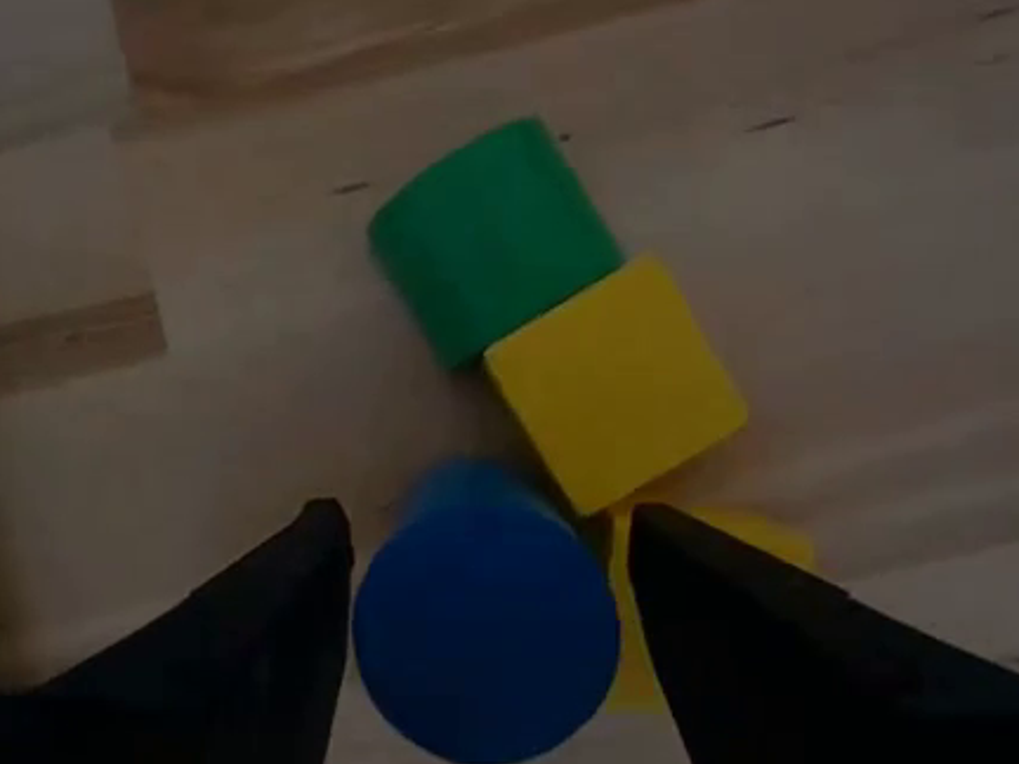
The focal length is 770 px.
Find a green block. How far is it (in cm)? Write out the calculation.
Location: (491, 239)
Edges: (402, 294), (580, 183)
Size in pixels = √((580 − 402)² + (294 − 183)²) = 210 px
Physical size ≈ 3.2 cm
Distance = focal length × physical size / size in pixels = 770 × 3.2 / 210 = 11.7 cm
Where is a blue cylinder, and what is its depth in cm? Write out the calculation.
Location: (487, 626)
Edges: (379, 553), (603, 702)
Size in pixels = √((603 − 379)² + (702 − 553)²) = 269 px
Physical size ≈ 3.0 cm
Distance = focal length × physical size / size in pixels = 770 × 3.0 / 269 = 8.6 cm
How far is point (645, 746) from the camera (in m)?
0.138
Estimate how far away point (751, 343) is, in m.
0.133
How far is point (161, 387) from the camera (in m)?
0.139
